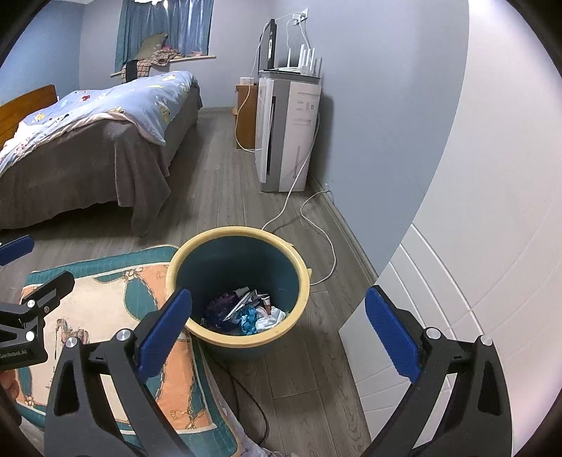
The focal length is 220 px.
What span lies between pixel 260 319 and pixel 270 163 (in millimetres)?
748

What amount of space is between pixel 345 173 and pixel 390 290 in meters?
0.575

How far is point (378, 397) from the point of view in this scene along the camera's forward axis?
334 mm

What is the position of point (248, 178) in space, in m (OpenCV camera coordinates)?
(-0.173, -0.299, 1.208)

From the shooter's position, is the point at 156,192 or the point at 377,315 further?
the point at 156,192

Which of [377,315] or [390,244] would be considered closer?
[377,315]

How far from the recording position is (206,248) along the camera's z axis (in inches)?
17.43

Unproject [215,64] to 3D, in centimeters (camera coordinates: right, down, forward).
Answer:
(-87.3, -231.3, 225.3)

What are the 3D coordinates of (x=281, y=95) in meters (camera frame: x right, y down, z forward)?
(0.014, -0.573, 0.792)

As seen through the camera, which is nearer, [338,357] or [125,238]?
[338,357]

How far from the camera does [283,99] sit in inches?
31.59

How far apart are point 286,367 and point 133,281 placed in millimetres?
419

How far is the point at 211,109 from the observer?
2.706 m

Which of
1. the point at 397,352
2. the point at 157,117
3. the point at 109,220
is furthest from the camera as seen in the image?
the point at 109,220

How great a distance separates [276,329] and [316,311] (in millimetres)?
349

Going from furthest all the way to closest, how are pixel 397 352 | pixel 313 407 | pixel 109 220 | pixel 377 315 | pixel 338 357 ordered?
pixel 109 220
pixel 338 357
pixel 313 407
pixel 377 315
pixel 397 352

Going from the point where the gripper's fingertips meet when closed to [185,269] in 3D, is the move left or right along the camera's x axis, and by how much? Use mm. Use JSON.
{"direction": "left", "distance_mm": 185}

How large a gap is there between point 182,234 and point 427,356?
87.9cm

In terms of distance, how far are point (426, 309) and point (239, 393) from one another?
0.451m

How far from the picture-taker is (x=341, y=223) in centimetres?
86.8

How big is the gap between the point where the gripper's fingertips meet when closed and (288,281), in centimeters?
32.8

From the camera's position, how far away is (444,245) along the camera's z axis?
0.233m

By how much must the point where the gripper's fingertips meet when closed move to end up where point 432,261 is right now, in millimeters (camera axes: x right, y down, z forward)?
(223, 8, 124)

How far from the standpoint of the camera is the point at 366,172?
2.204 ft

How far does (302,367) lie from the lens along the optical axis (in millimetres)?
481

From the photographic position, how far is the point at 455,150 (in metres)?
0.197

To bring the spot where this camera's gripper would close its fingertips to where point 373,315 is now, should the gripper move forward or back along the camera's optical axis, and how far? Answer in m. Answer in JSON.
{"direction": "back", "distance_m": 0.032}
